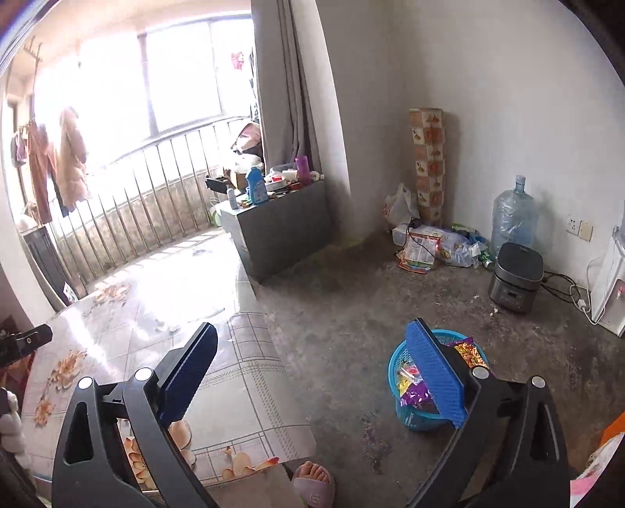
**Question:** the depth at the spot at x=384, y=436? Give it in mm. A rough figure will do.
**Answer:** It's 515 mm away.

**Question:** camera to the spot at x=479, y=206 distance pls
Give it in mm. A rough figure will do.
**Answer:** Approximately 1200 mm.

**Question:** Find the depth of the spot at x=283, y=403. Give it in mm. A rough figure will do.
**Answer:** The spot at x=283, y=403 sits about 228 mm away.

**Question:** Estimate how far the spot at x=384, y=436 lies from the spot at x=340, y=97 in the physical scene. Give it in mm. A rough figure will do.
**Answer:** They're about 1482 mm apart.

